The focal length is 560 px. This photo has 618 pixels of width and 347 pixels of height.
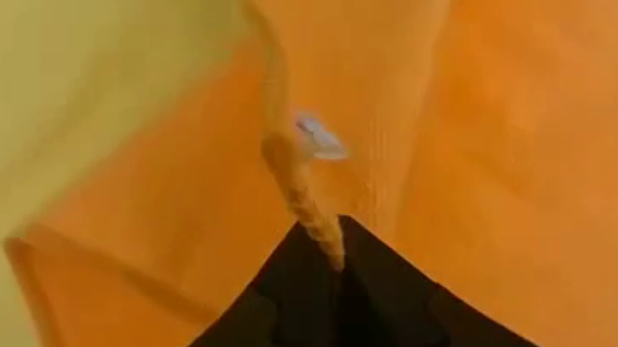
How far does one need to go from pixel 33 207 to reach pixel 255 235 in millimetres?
79

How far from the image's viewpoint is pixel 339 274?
8.4 cm

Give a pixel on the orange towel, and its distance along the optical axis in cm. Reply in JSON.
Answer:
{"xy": [560, 88], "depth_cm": 20.3}

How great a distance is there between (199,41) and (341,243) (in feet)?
0.45

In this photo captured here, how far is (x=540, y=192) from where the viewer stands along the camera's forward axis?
19.5cm

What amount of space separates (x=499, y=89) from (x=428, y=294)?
0.474 feet

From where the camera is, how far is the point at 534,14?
20.9cm

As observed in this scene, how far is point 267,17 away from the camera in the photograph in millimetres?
197

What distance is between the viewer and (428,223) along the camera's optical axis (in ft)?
0.62

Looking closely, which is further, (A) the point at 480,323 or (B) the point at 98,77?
(B) the point at 98,77

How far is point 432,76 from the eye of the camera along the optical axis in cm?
19.7

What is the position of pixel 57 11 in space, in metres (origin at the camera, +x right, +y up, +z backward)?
(-0.099, 0.064, -0.212)

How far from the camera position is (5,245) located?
0.612 feet

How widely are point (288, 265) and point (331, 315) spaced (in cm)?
1.3

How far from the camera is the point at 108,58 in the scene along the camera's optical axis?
8.09 inches

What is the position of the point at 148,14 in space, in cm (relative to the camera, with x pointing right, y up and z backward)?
(-6.2, 6.2, -21.0)

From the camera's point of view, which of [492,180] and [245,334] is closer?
[245,334]

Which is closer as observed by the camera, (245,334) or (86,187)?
(245,334)
